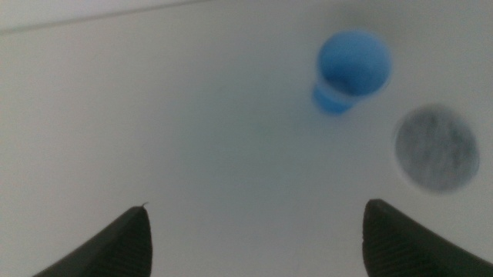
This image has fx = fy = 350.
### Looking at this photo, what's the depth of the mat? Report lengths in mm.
369 millimetres.

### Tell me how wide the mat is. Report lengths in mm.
85 millimetres.

